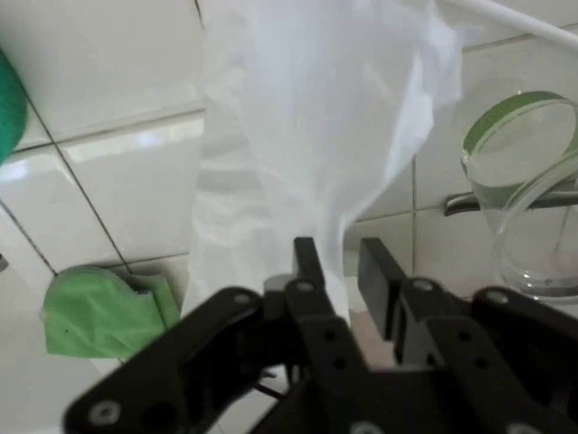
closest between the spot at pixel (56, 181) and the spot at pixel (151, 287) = The spot at pixel (56, 181).
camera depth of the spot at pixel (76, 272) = 0.333 m.
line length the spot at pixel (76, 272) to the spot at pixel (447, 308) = 0.299 m.
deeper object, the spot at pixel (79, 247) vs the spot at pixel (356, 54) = The spot at pixel (79, 247).
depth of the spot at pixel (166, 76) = 0.249 m.
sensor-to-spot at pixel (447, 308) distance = 0.118 m.
